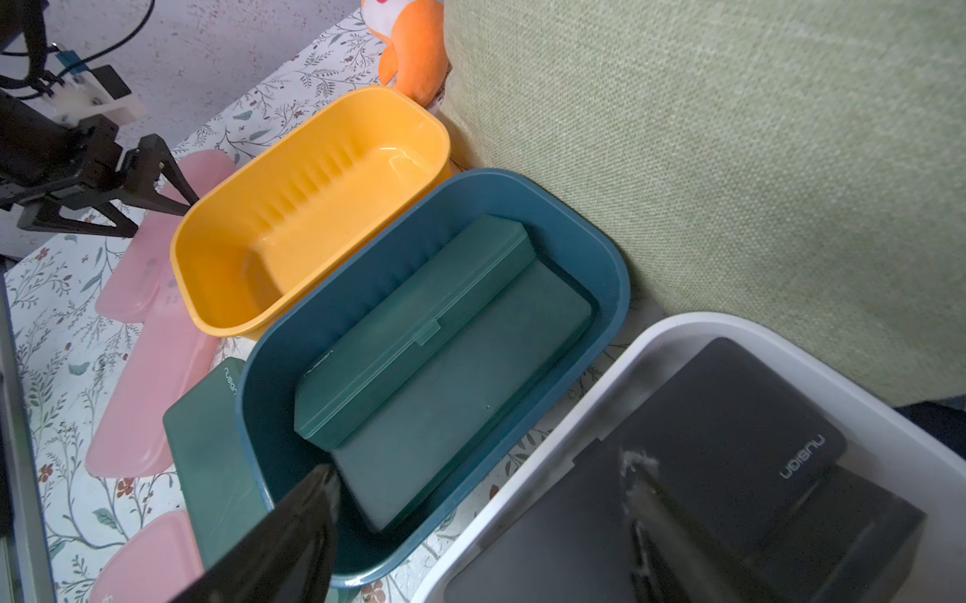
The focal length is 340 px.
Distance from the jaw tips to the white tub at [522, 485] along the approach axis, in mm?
49 mm
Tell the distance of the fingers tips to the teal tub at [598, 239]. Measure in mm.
164 mm
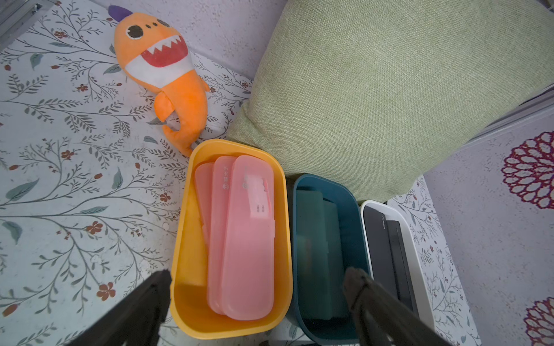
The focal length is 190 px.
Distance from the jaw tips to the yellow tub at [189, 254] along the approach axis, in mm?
139 mm
